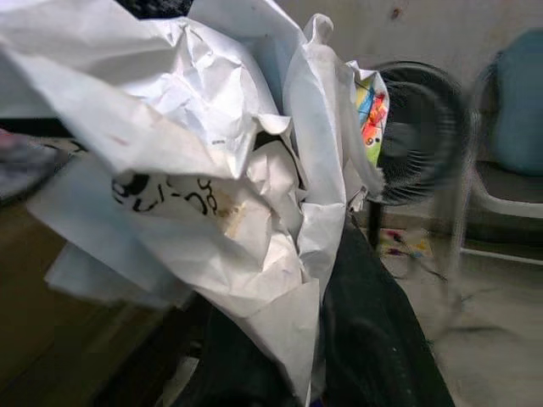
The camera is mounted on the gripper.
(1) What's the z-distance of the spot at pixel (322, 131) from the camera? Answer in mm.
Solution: About 68 mm.
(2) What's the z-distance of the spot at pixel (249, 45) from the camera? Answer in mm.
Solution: About 83 mm.
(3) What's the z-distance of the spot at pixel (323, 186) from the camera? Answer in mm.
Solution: About 68 mm.
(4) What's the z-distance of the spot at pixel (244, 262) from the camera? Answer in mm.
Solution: About 59 mm.
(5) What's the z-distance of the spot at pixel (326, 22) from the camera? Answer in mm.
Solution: About 84 mm.
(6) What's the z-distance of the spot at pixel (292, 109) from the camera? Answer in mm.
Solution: About 72 mm.
